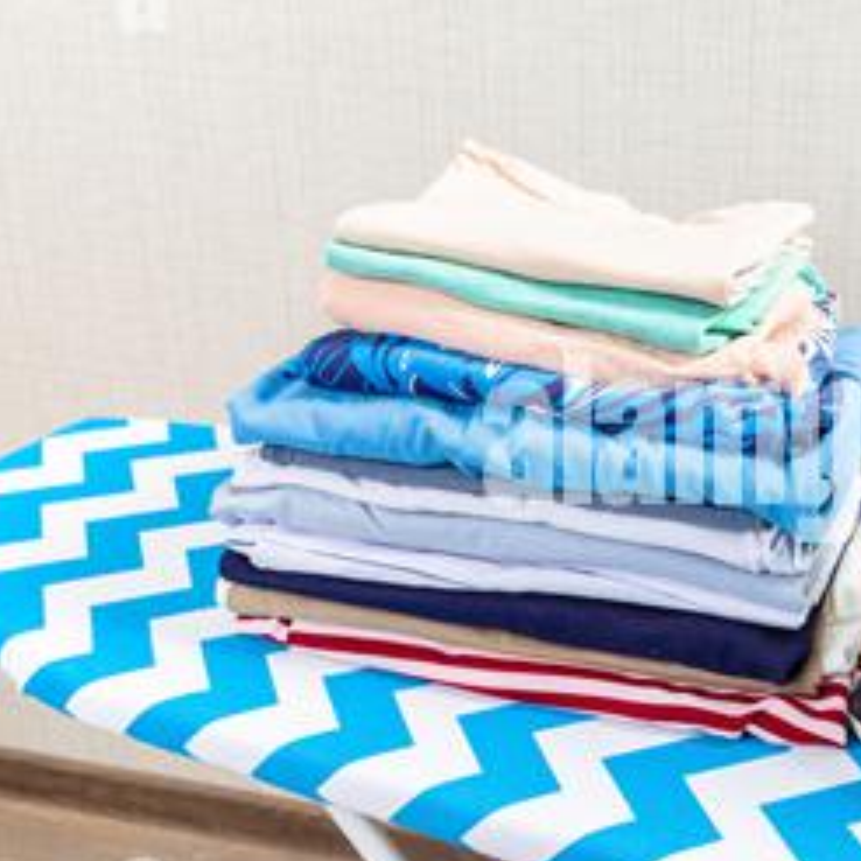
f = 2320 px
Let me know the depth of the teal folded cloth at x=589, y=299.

around 95.3 cm

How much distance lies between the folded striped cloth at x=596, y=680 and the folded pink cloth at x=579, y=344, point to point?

around 13.8 cm

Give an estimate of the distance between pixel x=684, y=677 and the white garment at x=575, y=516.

around 7.9 cm

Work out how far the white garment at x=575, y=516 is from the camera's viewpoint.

around 93.9 cm

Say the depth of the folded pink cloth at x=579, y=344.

around 95.0 cm

